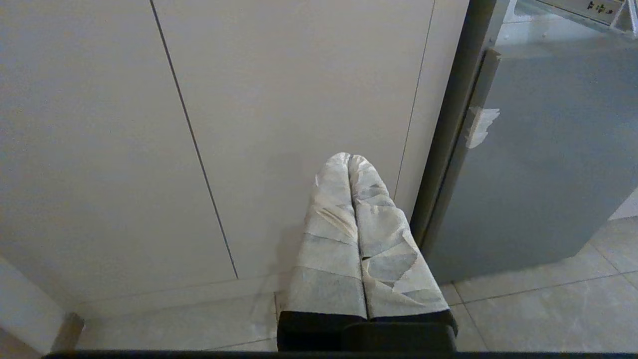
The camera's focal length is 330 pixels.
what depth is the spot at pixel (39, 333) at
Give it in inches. Approximately 34.6 inches
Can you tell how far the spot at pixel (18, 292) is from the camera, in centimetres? Approximately 83.1 centimetres
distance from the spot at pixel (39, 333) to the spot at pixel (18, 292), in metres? Approximately 0.136 metres
